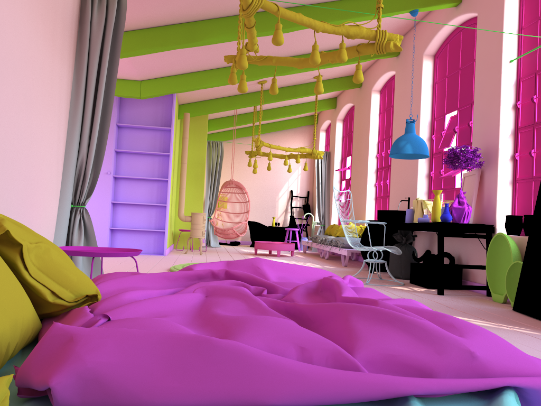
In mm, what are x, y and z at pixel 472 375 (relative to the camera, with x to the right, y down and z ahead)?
(590, 486, 1368)

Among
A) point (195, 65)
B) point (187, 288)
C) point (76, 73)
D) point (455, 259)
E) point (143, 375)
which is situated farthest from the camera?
point (195, 65)

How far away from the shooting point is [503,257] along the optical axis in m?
5.07

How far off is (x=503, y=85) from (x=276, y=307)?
4.88 m

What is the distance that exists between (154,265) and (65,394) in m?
5.88

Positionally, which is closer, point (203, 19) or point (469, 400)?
point (469, 400)

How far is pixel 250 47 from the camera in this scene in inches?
176

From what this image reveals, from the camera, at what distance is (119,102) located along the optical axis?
8667mm

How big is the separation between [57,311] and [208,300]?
0.55m

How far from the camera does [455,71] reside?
6881mm

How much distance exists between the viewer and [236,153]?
1422 centimetres

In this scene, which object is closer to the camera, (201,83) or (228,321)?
(228,321)

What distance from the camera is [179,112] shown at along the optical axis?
9.82m

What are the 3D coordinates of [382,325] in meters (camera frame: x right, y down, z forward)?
(0.34, 0.35, 1.40)

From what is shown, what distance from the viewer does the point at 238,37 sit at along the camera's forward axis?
16.6ft

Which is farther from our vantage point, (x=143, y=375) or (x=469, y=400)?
(x=469, y=400)

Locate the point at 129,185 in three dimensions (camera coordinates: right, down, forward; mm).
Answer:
(-2610, -428, 8684)

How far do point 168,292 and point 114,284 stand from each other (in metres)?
0.23

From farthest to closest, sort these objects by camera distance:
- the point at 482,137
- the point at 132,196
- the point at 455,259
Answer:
the point at 132,196 > the point at 455,259 > the point at 482,137

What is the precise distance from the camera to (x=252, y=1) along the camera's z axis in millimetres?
3683

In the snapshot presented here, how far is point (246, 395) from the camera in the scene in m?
1.10

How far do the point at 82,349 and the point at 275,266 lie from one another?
1.60 metres

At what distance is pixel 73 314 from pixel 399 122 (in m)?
7.51
